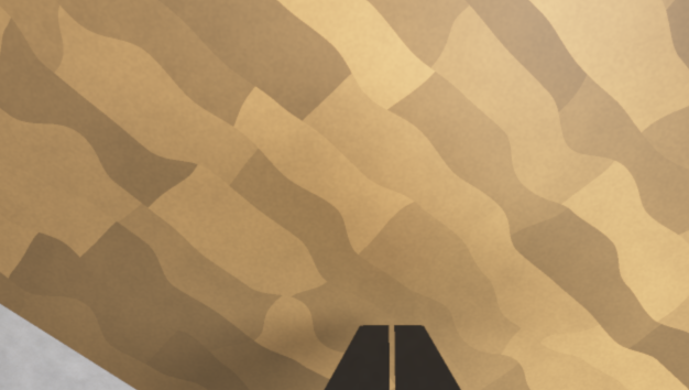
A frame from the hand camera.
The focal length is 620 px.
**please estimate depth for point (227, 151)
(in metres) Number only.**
0.115

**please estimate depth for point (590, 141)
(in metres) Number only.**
0.111

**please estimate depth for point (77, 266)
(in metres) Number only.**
0.129

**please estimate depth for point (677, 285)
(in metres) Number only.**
0.125

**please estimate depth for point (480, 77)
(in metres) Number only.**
0.106

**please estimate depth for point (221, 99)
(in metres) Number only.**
0.111

